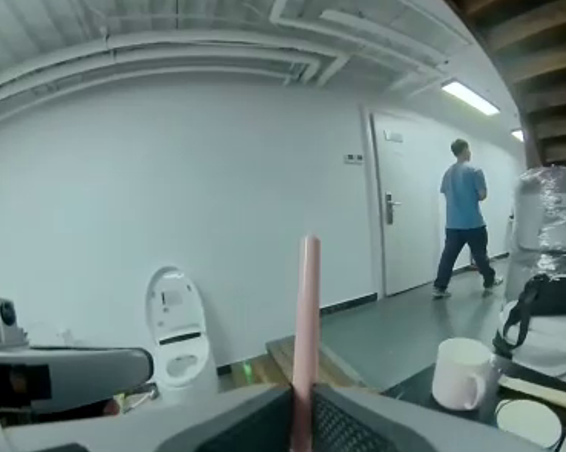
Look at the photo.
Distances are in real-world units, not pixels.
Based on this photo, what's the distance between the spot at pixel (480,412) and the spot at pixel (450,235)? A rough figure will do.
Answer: That's roughly 2.4 m.
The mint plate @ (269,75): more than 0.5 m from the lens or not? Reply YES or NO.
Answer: No mint plate in view, so I can't say.
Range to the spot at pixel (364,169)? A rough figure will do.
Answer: 2.3 m or so.
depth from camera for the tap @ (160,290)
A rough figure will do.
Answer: This photo doesn't show any tap.
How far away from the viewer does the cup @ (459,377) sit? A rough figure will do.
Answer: 0.2 m or so.
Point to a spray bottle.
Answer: I can't find the spray bottle in this picture.
